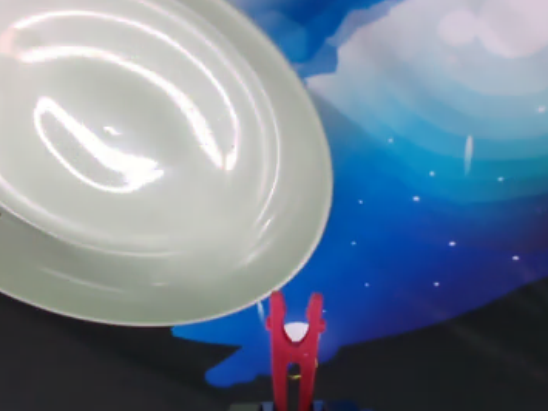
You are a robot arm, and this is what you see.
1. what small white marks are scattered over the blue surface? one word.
dots
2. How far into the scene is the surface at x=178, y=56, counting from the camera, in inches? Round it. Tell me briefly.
Approximately 11 inches.
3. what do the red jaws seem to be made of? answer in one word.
plastic
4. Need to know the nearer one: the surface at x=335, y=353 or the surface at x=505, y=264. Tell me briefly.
It looks like the surface at x=505, y=264 is nearer.
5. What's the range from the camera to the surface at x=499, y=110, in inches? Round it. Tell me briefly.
The camera is 11 inches from the surface at x=499, y=110.
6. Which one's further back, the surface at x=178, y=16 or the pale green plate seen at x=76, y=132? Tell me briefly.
The pale green plate seen at x=76, y=132 is the more distant one.
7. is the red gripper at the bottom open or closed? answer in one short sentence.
the gripper looks slightly open, with a gap between its tips.
